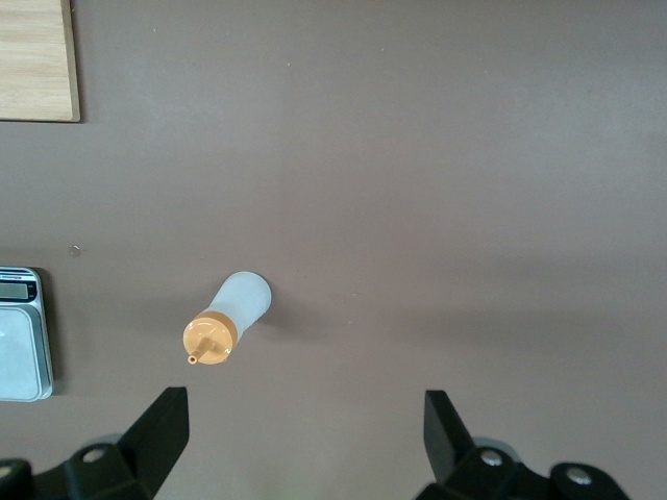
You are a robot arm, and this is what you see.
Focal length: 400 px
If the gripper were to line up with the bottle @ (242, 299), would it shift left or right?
left

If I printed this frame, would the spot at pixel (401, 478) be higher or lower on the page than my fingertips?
lower

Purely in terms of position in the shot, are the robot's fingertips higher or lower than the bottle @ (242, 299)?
lower

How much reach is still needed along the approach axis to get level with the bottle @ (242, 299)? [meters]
around 0.32 m

